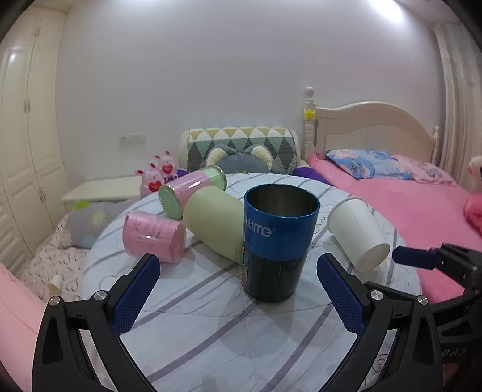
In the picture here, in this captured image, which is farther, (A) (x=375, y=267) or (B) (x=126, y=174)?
(B) (x=126, y=174)

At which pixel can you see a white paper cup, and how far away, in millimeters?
(359, 231), 198 millimeters

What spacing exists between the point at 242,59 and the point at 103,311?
1.378 m

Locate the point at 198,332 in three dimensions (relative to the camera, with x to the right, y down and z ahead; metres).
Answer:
(-0.039, 0.127, 0.140)

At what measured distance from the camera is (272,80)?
3.624 feet

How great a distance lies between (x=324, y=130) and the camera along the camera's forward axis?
4.065 ft

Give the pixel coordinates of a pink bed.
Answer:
(427, 207)

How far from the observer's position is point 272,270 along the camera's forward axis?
15.5 centimetres

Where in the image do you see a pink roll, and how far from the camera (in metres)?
(154, 233), 0.207 metres

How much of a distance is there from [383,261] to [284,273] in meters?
0.173

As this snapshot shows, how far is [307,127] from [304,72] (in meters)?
0.413

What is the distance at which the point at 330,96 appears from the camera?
3.751ft

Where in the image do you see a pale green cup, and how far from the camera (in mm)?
(214, 222), 228 mm

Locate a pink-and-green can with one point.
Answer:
[192,189]

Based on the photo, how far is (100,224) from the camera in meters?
0.842

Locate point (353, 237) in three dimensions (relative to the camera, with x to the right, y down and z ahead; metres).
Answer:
(0.139, 0.050, 0.202)

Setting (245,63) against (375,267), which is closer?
(375,267)

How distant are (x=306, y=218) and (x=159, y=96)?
4.524 feet

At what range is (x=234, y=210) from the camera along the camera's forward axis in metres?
0.235

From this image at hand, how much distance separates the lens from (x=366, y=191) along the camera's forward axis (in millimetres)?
785

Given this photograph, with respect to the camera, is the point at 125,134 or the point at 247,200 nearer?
the point at 247,200

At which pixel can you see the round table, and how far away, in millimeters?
(210, 321), 154 millimeters

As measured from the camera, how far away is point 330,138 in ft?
4.156
